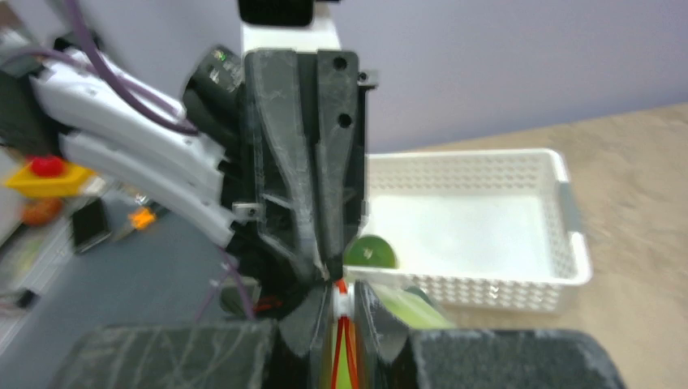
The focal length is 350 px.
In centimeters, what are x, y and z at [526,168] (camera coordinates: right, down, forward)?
(25.0, -4.3, 49.6)

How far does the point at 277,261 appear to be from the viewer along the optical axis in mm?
411

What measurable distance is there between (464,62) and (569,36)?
161mm

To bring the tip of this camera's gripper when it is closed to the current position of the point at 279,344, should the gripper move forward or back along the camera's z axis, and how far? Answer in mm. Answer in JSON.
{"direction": "back", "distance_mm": 106}

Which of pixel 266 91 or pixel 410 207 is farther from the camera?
pixel 410 207

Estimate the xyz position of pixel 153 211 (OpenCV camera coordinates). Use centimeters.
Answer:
(-39.4, 2.6, 70.1)

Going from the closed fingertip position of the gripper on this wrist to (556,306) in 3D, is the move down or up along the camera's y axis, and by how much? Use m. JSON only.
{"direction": "down", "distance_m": 0.083}

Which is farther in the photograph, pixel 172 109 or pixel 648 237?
pixel 648 237

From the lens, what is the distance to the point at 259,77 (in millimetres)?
175

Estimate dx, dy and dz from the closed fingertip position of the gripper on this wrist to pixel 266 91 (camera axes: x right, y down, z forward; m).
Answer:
(-0.039, -0.089, 0.028)

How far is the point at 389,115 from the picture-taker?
657 mm

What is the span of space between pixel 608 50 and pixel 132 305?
86.4cm

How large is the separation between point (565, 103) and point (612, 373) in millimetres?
717

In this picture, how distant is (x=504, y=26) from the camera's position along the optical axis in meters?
0.543

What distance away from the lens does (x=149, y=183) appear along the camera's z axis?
367 mm

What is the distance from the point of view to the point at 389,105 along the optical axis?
644mm

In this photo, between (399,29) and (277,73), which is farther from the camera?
(399,29)

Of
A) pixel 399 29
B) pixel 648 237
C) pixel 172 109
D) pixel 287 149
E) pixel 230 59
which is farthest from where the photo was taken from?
pixel 399 29

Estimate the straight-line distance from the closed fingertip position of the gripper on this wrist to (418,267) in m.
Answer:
0.358

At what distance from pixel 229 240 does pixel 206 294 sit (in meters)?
0.191

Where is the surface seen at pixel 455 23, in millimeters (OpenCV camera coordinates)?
(163, -273, 542)

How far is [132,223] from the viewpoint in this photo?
69.2 centimetres

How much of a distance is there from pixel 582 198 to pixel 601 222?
0.046 metres

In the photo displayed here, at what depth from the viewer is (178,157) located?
1.057 ft

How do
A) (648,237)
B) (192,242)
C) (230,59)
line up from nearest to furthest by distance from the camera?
1. (230,59)
2. (648,237)
3. (192,242)

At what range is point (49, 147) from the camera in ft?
1.088

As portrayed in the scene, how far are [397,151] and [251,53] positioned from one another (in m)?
0.551
